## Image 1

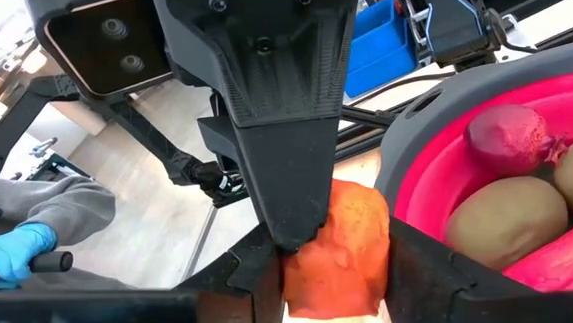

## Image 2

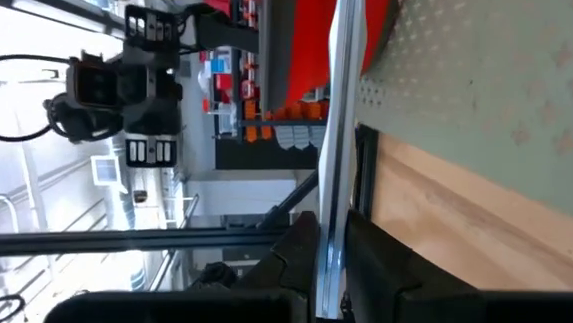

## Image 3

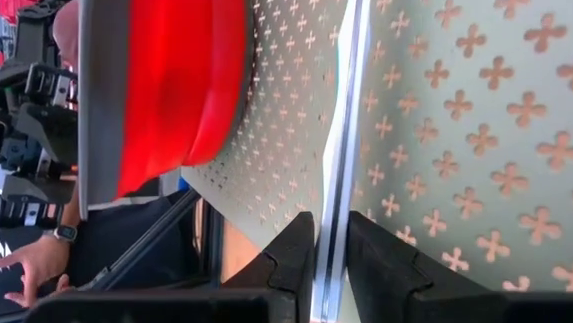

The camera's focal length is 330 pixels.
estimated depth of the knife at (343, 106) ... 10.1 cm.
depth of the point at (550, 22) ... 6.7 cm.
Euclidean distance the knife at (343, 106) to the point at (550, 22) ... 5.3 cm.
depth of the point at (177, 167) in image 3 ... 18.9 cm.
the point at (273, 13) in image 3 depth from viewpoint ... 16.2 cm.
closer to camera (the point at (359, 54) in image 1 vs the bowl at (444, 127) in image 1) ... The bowl at (444, 127) in image 1.
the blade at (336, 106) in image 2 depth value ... 9.0 cm.
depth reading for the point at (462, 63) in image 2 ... 13.8 cm.
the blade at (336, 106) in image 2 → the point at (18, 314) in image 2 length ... 395.1 cm.
